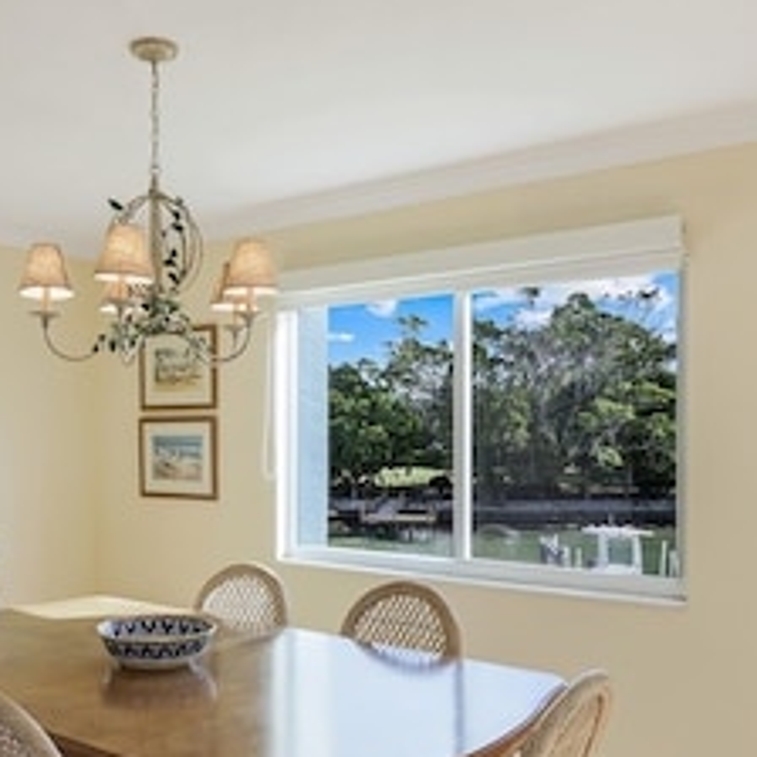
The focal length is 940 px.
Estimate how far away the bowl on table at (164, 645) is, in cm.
252.9
